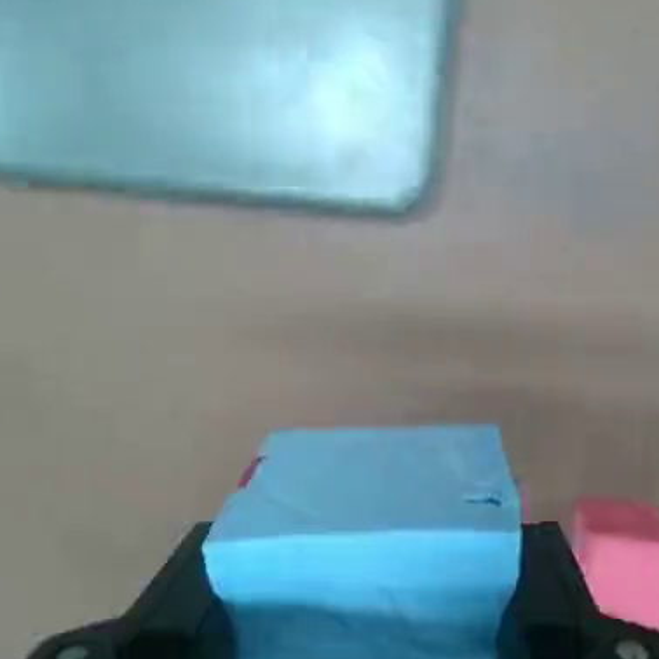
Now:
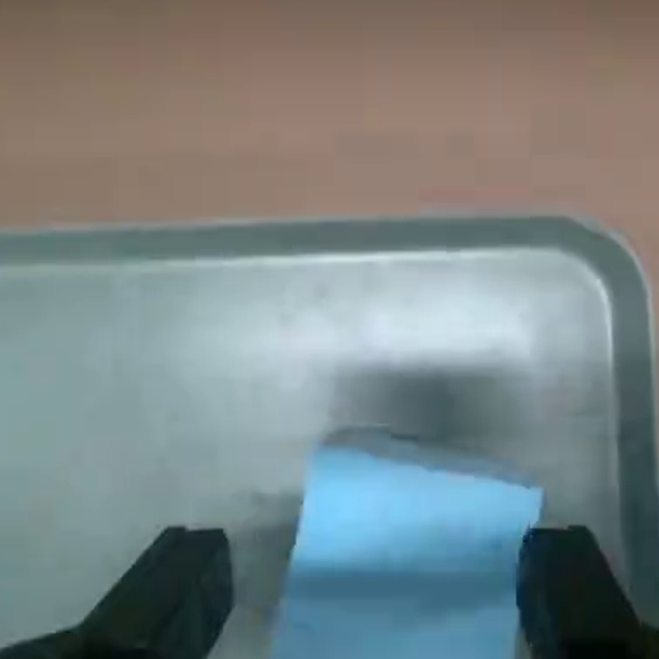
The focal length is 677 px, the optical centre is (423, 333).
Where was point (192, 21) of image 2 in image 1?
out of view
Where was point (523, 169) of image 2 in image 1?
out of view
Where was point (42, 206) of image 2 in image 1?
out of view
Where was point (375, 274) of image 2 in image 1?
out of view
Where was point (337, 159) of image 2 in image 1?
out of view
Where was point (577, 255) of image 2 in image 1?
out of view
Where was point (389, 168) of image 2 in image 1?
out of view
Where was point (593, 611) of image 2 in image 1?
on the gripper
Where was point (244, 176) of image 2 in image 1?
out of view
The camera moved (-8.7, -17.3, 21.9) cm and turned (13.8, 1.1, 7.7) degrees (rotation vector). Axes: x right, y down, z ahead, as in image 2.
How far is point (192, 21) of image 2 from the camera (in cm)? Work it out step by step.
Match in image 1: out of view, so can't triangulate
Depth ≈ 24.9 cm
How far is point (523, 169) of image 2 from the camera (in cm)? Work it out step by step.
Match in image 1: out of view, so can't triangulate
Depth ≈ 24.3 cm
